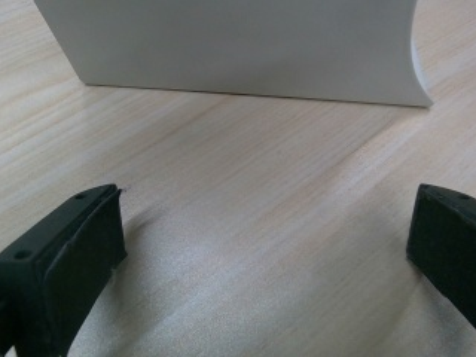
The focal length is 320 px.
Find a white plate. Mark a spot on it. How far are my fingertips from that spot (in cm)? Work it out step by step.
Where the fingertips would meet: pixel (259, 200), depth ≈ 11.4 cm
White plate: pixel (237, 45), depth ≈ 11.5 cm
Forward = object depth − fingertip depth = 11.5 − 11.4 = 0.1 cm
Right of the fingertips ≈ -0.8 cm
Down from the fingertips ≈ -5.5 cm
Total distance = √(forward² + right² + down²) = √(0.1² + (-0.8)² + (-5.5)²) = 5.6 cm
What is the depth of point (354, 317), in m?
0.09
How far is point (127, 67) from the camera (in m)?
0.13
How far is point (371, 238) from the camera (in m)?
0.10
